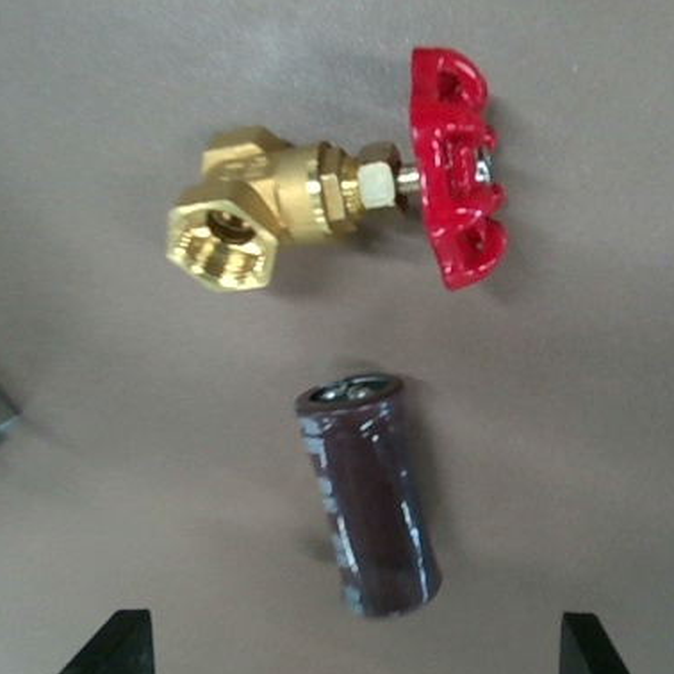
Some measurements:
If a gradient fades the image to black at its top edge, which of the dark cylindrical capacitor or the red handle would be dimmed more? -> the red handle
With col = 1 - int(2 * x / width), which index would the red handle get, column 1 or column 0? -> column 0
